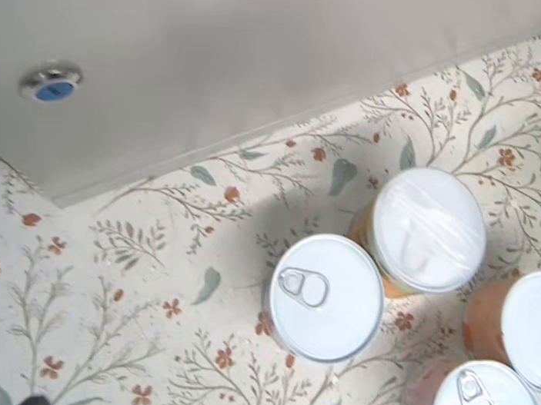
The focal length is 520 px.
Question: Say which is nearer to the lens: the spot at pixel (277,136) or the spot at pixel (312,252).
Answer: The spot at pixel (312,252).

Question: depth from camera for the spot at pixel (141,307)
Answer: 389 mm.

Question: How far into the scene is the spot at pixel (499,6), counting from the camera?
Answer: 353 mm.

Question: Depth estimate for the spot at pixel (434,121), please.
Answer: 441 mm.

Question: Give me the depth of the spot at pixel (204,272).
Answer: 398 mm.

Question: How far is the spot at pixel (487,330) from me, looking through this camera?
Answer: 365 mm.

